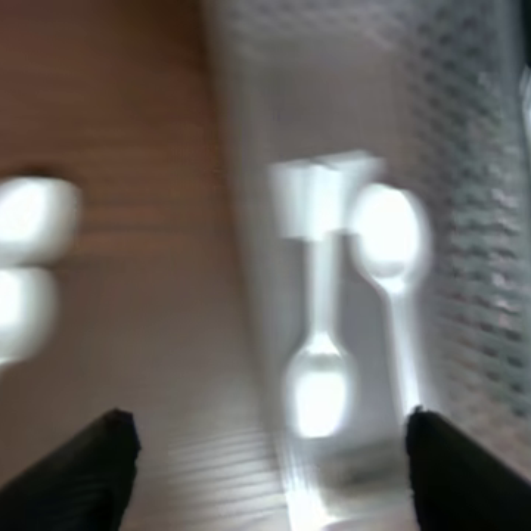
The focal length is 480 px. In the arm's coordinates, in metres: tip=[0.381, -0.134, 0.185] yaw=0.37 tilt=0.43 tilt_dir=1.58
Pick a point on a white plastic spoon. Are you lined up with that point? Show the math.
White plastic spoon: pixel (2, 316)
Going straight down, the gripper lands at: (210, 301)
Offset right in the picture: about -0.115 m
Offset up in the picture: about -0.007 m
Picture right, in the arm's axes = (cos(yaw), sin(yaw)) = (cos(0.37), sin(0.37)) = (0.932, 0.362)
Picture up, in the arm's axes = (-sin(yaw), cos(yaw)) = (-0.362, 0.932)
Move = offset right * picture right + offset up * picture up = -0.115 * (0.932, 0.362) + (-0.007) * (-0.362, 0.932) = (-0.105, -0.048) m
Target = tip + move = (0.381, -0.134) + (-0.105, -0.048) = (0.276, -0.182) m
Length of the move = sqrt((-0.105)^2 + (-0.048)^2) = 0.115 m
Lined up (within 0.02 m)? 0.115 >= 0.02, so no
